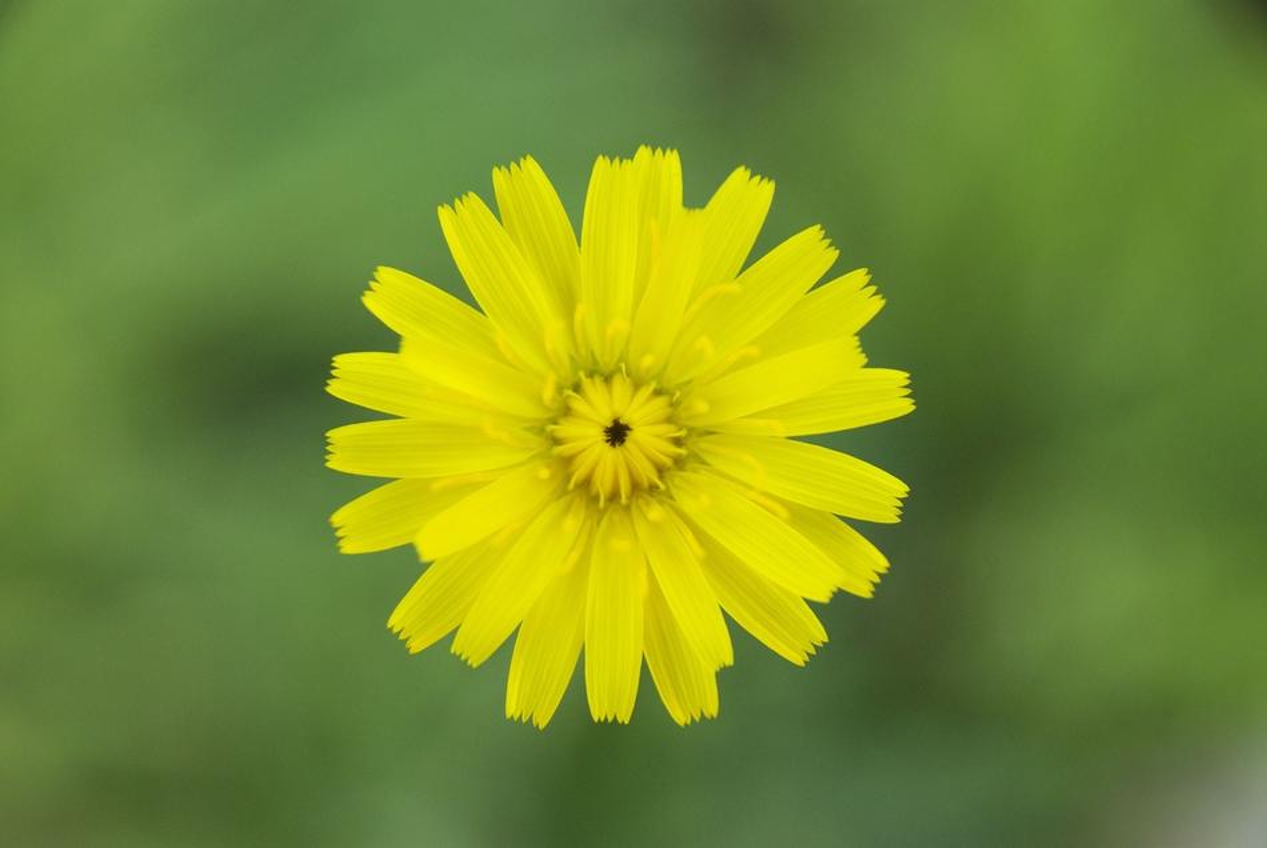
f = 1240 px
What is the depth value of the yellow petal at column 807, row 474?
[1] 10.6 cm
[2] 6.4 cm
[2]

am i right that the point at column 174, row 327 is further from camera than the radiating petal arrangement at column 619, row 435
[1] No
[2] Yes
[2]

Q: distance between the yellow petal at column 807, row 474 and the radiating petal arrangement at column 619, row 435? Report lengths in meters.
0.010 m

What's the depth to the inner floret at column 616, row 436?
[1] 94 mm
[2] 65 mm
[2]

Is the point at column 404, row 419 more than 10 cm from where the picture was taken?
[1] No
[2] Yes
[1]

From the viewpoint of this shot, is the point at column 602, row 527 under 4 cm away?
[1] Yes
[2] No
[2]

